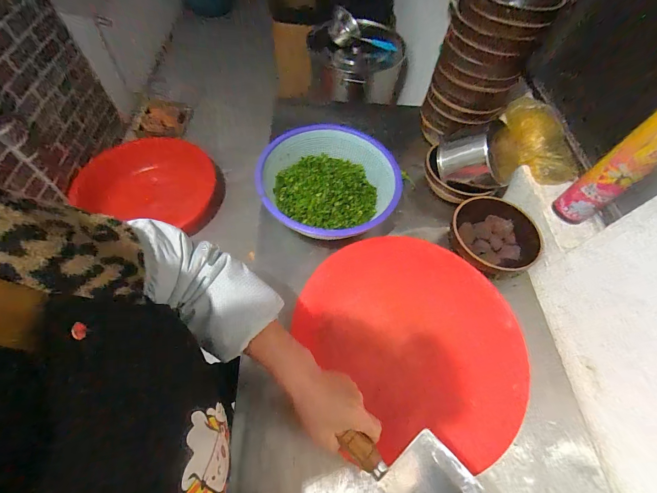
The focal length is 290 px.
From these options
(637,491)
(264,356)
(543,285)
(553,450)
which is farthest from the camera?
(543,285)

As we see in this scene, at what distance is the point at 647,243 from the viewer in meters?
0.421

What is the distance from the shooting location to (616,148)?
0.466 meters

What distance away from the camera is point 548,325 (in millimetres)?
574

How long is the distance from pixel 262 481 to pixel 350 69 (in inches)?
54.69

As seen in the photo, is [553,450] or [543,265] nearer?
[553,450]

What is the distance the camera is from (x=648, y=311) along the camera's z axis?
42.9 cm

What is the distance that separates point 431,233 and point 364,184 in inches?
7.72

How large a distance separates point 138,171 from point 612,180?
2.023 m

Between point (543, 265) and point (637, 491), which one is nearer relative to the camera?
point (637, 491)

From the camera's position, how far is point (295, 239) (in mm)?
648

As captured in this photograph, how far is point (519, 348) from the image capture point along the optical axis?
516 millimetres

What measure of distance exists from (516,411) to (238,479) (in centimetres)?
44.8

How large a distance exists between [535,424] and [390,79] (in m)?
1.310

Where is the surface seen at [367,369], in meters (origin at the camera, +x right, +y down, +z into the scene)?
(0.063, 0.201, 0.482)

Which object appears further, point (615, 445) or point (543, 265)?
point (543, 265)

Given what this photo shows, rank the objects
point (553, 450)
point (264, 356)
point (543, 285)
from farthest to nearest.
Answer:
point (543, 285)
point (553, 450)
point (264, 356)

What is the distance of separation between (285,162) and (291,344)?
46.9 cm

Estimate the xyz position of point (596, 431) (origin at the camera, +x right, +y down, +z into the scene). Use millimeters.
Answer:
(432, 299, 476)

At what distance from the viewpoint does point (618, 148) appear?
1.522ft

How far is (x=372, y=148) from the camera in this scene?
0.719 meters

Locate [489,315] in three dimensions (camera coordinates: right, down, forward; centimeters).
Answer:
(29.5, 12.7, 54.1)

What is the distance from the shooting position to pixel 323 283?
1.794 feet
